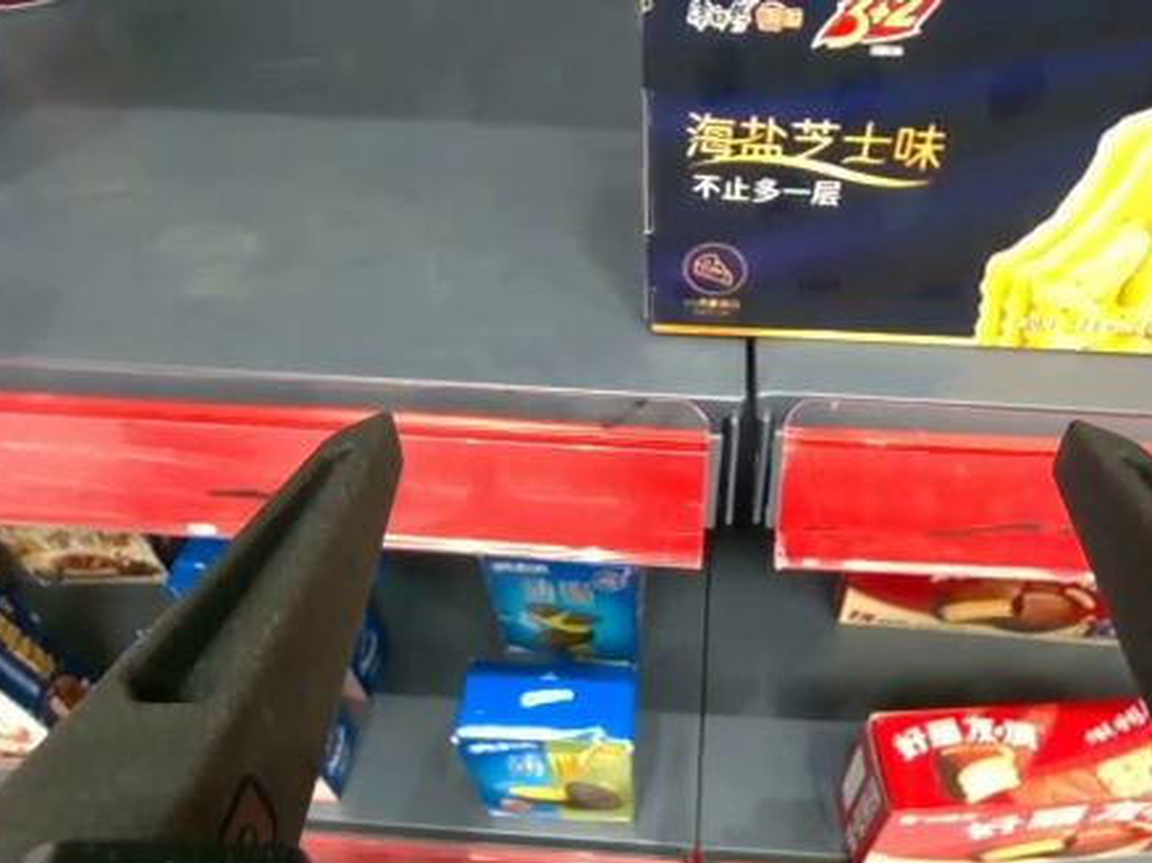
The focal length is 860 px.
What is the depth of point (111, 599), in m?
0.655
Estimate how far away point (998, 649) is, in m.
0.641
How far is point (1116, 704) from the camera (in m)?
0.504
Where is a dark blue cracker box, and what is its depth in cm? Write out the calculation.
Location: (547, 722)
Edges: (455, 742), (633, 742)
Size in the image = 633 - 455 = 178 px
Physical size ~ 10.1 cm
Depth = focal length * physical size / size in the image = 860 * 10.1 / 178 = 48.8 cm
